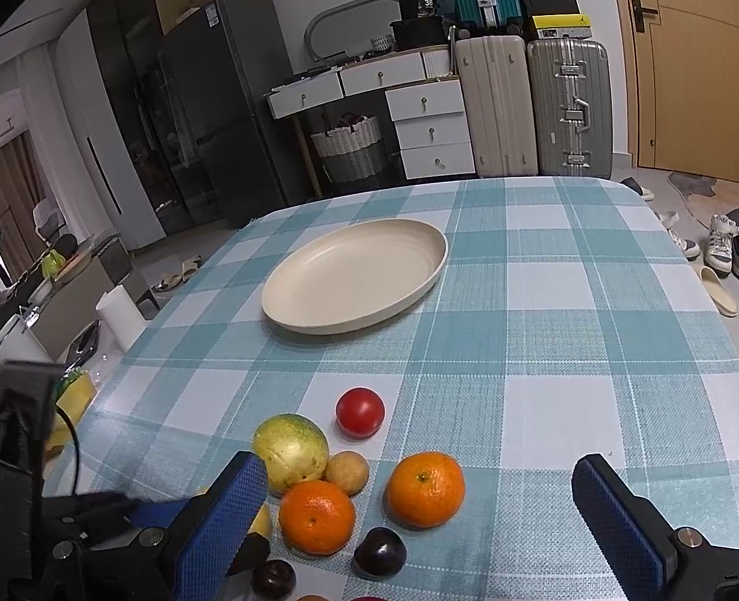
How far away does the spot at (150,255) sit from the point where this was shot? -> The distance from the camera to the spot at (150,255) is 282 centimetres.
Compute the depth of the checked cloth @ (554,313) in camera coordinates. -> From the lens, the checked cloth @ (554,313) is about 28 centimetres away.
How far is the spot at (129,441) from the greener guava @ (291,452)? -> Measured point to point, the spot at (129,441) and the greener guava @ (291,452) are 24 centimetres apart.
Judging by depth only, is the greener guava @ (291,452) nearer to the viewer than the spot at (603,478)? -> No
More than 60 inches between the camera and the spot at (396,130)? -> Yes
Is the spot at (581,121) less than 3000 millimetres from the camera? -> Yes
